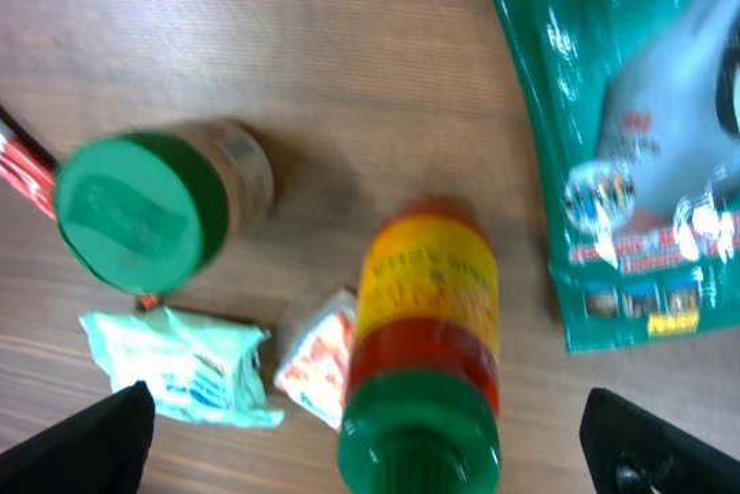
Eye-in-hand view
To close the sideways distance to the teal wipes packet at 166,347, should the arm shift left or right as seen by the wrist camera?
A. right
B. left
B
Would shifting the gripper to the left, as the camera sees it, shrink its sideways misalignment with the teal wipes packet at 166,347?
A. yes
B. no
A
